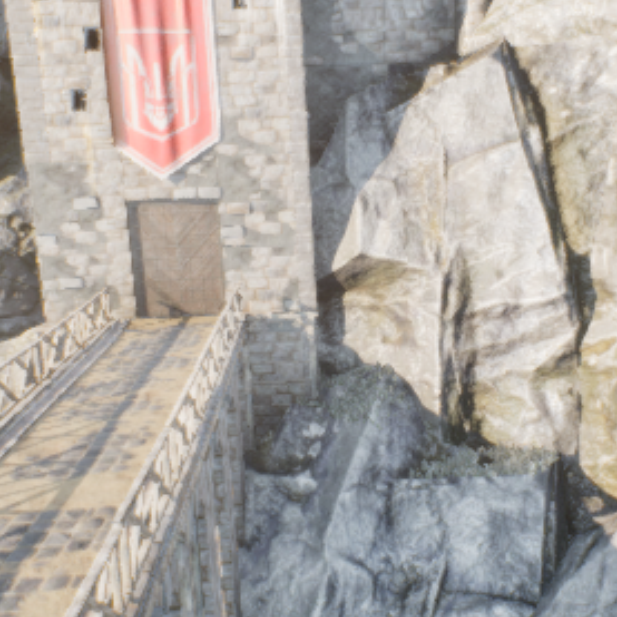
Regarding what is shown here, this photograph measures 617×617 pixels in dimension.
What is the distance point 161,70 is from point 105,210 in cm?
488

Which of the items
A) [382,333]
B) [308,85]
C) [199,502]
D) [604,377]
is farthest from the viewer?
[308,85]

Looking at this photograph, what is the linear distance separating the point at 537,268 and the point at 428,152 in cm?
563

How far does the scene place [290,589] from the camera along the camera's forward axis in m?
20.6

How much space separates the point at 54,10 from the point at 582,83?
55.1 feet

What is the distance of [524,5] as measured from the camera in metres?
23.1

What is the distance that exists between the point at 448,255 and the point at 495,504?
778 centimetres

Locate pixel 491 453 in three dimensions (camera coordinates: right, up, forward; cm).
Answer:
(539, -417, 2071)

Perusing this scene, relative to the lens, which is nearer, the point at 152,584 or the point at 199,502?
the point at 152,584

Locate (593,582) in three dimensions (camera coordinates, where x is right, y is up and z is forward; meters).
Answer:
(7.02, -6.65, 17.34)

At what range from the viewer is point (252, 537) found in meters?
22.4

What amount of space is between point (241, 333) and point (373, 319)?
15.1 feet

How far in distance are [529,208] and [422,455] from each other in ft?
27.1

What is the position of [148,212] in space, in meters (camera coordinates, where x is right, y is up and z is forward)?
(-5.22, 3.24, 23.87)

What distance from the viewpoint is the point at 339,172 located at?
2496 centimetres

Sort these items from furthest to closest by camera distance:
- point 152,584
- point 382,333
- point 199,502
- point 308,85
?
1. point 308,85
2. point 382,333
3. point 199,502
4. point 152,584

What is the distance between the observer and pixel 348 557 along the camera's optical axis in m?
20.3

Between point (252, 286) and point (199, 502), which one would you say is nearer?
point (199, 502)

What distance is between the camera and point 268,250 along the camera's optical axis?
78.5 feet

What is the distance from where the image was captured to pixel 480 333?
22.0 metres

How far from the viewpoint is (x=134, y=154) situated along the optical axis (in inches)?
908

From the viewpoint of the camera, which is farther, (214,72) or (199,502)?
(214,72)

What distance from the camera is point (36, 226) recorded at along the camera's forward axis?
2379cm
